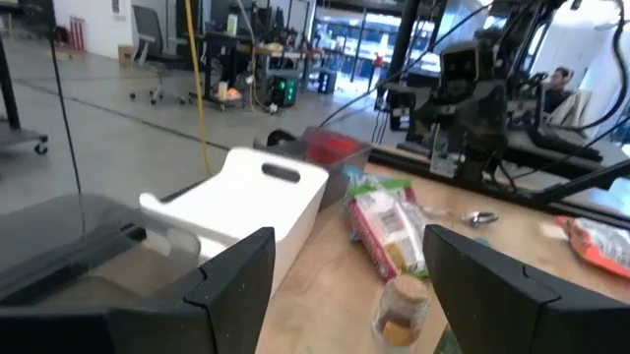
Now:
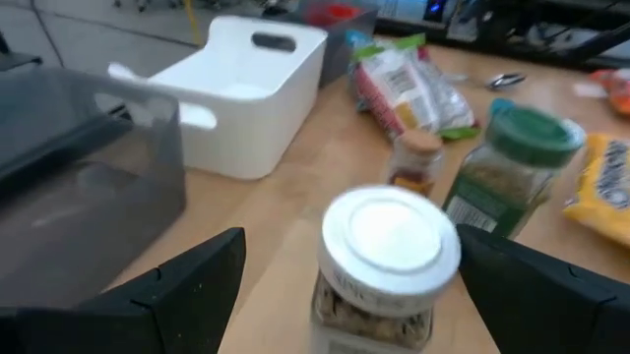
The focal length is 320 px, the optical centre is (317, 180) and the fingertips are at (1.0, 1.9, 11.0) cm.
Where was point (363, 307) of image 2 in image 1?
out of view
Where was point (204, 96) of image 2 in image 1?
[222, 236]
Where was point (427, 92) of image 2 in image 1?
[413, 234]
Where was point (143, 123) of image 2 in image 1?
[158, 249]
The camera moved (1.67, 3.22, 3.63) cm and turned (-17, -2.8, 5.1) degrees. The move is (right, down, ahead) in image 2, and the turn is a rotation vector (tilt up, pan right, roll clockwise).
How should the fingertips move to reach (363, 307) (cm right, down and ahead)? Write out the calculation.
In image 1: out of view, so can't triangulate
Depth by eye ≈ 9.2 cm
Right of the camera = (x - centre x) * depth / focal length = (363 - 317) * 9.2 / 320 = 1.3 cm
Down from the camera = (y - centre y) * depth / focal length = (307 - 180) * 9.2 / 320 = 3.7 cm
Offset = (right, down, depth) - fingertips = (1.3, 3.7, 9.2) - (1.0, 1.9, 11.0) = (0.3, 1.8, -1.8) cm
Is that point where the fingertips would close? maybe
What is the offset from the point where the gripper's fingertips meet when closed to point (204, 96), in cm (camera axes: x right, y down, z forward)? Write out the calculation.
In image 1: (222, 236)
Lens distortion: small
Corrected for the turn = (222, 236) rotated by (17, 2.8, -5.1) degrees = (241, 148)
Disparity in y = 148 - 96 = 52 px
Pixels from centre = 148 - 180 = -32 px
Depth = (focal length * move down - pixels from centre * move ahead) / disparity = (320 * 3.22 - (-32) * 3.63) / 52 = (1030.4 - (-116.16)) / 52 = 1146.56 / 52 = 22.0 cm
Right of the camera = (x - centre x) * depth / focal length = (204 - 317) * 22.0 / 320 = -7.8 cm
Down from the camera = (y - centre y) * depth / focal length = (96 - 180) * 22.0 / 320 = -5.8 cm
Offset = (right, down, depth) - fingertips = (-7.8, -5.8, 22.0) - (1.0, 1.9, 11.0) = (-8.8, -7.7, 11.0) cm
Is that point where the fingertips would close? no
